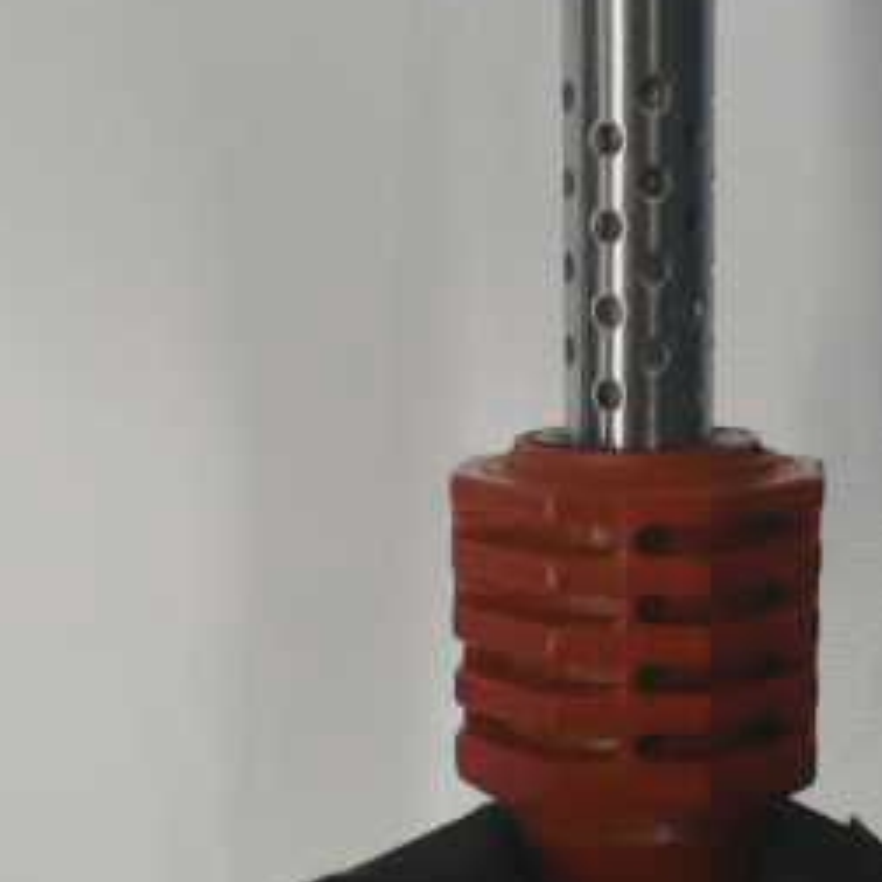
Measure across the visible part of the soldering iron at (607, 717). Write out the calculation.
Actual size ≈ 2.4 cm
Edge pixels: (460, 717), (817, 717)
Apparent size = 817 − 460 = 357 px
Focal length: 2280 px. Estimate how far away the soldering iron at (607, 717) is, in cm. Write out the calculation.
Distance = focal length × actual size / apparent size = 2280 × 2.4 / 357 = 15.3 cm
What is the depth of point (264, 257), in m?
0.190
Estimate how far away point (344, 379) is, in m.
0.196
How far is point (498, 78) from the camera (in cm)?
18.5
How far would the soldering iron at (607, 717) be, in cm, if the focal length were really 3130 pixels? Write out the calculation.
Distance = focal length × actual size / apparent size = 3130 × 2.4 / 357 = 21.0 cm
